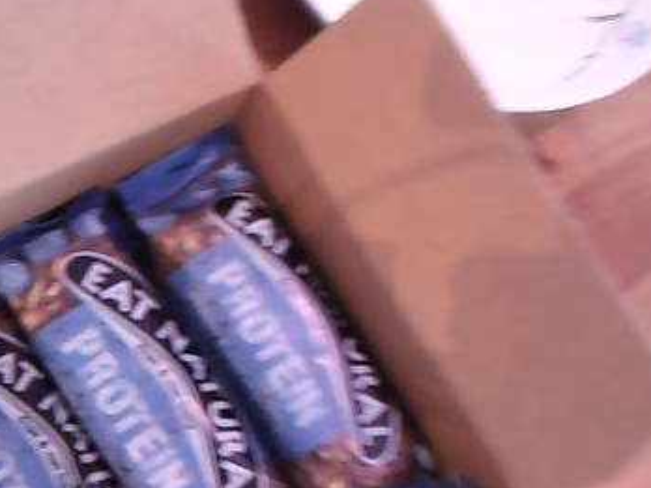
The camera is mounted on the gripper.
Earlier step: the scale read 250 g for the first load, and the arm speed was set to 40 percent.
(1) How far back from the lens is the snackbar at pixel 275,358 (inches)?
Solution: Approximately 9.7 inches.
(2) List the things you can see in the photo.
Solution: There are blue-wrapped protein bars, an open cardboard box, a white object at the top right and a wood-look surface.
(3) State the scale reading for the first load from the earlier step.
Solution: 250 g
(4) Could you estimate how far pixel 644,414 is from the camera (inches)?
Solution: Approximately 8.4 inches.
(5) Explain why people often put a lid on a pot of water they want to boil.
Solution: The lid traps heat and steam, so the water boils faster and uses less energy.
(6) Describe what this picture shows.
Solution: A slightly blurry close-up looks into an open cardboard box holding a row of Eat Natural protein bars in blue wrappers, with part of a white object on a wood-look surface beside it.
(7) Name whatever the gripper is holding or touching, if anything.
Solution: Nothing that can be seen
